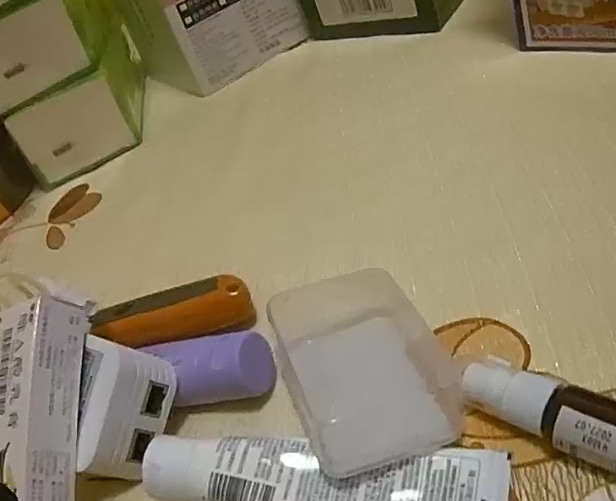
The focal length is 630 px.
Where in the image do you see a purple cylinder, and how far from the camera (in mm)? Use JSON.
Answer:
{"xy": [221, 366], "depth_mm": 263}

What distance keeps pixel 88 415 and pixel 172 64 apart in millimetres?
404

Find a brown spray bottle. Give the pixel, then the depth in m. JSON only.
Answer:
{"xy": [592, 417], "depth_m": 0.192}

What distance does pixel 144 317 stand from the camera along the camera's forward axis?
313 millimetres

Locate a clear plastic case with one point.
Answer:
(365,381)

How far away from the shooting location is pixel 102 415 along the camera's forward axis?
240 mm

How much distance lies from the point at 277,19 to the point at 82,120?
198 mm

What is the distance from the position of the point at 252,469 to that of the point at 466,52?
37.2cm

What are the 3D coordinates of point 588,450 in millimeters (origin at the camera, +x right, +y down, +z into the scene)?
(95, 66, 191)

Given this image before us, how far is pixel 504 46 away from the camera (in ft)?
1.527

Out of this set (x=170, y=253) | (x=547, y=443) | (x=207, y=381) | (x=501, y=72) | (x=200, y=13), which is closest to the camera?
(x=547, y=443)

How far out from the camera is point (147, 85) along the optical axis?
2.084 feet

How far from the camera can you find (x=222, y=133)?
1.605ft

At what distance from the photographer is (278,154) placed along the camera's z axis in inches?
17.14

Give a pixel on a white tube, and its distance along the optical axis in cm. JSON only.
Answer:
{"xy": [331, 488], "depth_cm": 21.9}

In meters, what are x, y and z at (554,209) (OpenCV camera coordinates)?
(0.125, -0.024, 0.307)

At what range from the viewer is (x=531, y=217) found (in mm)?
308

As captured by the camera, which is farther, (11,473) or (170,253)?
(170,253)

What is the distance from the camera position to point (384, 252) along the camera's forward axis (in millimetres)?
322

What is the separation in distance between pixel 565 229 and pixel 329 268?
0.122m

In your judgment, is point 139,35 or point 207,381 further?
point 139,35
